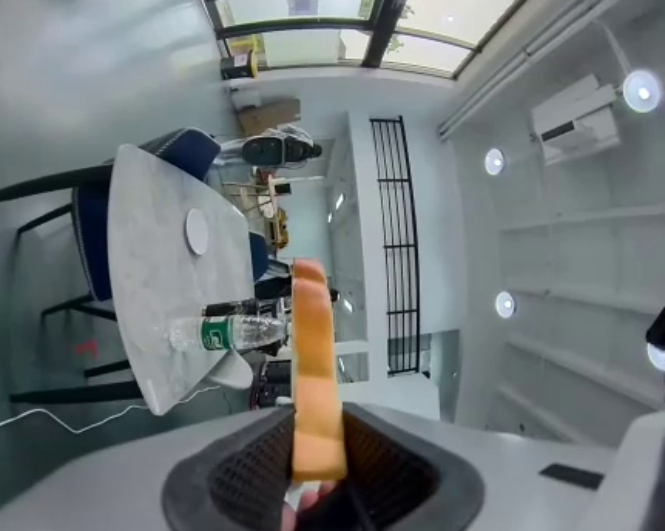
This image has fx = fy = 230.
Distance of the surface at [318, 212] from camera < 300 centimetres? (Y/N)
N.
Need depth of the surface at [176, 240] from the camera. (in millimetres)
603 millimetres.
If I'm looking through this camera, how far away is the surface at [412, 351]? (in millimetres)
5213 millimetres.
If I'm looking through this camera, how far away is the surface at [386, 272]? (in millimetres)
4979 millimetres.
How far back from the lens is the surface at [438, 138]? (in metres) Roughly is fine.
5.02 metres.
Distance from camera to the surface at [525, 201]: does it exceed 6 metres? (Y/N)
N.
